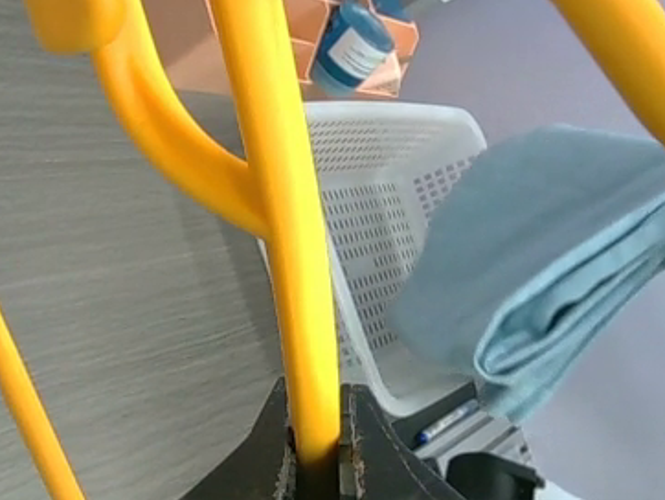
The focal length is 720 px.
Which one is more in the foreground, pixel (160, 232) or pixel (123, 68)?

Pixel (123, 68)

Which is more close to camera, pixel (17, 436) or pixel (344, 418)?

Pixel (344, 418)

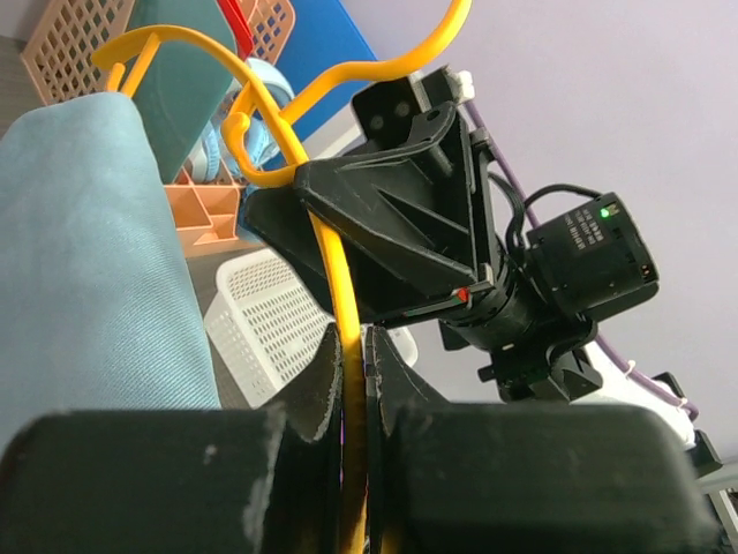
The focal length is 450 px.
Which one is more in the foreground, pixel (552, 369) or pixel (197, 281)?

Pixel (552, 369)

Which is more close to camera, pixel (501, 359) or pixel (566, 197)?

Pixel (501, 359)

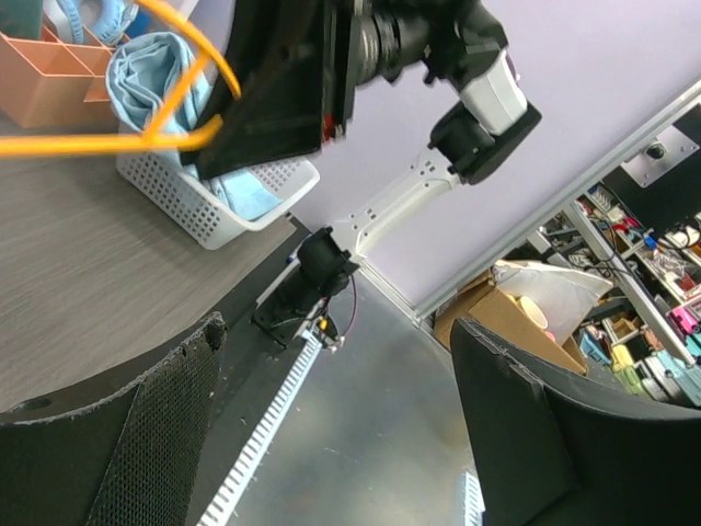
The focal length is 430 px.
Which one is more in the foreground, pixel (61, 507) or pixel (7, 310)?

Pixel (61, 507)

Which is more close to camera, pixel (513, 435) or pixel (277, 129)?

Pixel (513, 435)

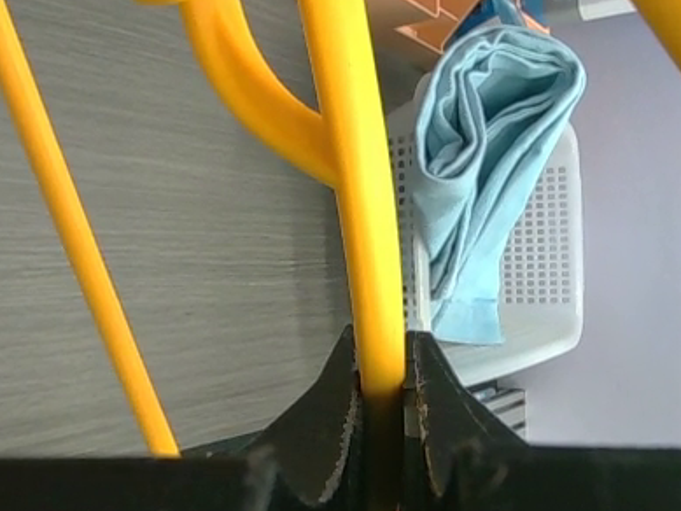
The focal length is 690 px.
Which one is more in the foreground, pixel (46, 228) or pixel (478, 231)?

Pixel (46, 228)

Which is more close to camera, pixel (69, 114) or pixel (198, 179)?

Pixel (69, 114)

